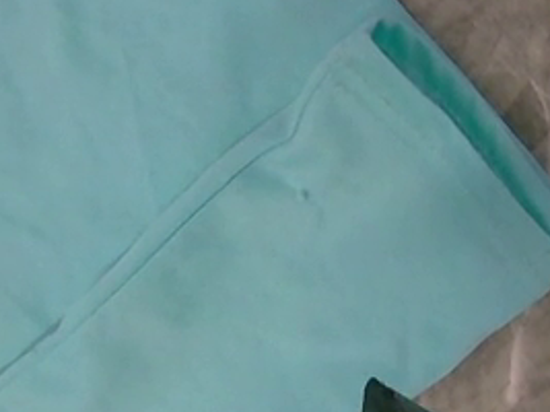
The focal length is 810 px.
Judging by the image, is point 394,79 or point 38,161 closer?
point 394,79

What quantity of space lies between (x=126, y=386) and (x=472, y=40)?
16.0 centimetres

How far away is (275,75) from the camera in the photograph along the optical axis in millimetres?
268

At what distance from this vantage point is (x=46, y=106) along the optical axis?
283mm

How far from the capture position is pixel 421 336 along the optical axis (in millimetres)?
263

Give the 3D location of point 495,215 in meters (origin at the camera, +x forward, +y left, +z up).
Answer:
(0.257, -0.066, -0.004)

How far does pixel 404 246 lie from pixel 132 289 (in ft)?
0.306

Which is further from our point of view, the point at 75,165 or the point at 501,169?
the point at 75,165

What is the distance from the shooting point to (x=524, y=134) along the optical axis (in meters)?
0.256

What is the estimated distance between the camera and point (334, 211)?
0.874 feet

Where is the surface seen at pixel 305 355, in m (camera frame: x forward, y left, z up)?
(0.270, -0.010, -0.050)

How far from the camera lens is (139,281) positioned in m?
0.280

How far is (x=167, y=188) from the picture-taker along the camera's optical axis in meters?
0.276

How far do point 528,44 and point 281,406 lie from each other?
0.136 m

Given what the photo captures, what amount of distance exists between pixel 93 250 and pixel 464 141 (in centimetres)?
12.8

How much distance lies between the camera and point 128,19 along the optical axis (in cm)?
27.6

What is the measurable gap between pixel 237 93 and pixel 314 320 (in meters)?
0.078

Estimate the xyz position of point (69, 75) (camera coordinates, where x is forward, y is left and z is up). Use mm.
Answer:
(281, 72, 45)

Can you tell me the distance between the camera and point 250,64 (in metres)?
0.269

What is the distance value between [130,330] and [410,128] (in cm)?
11.6
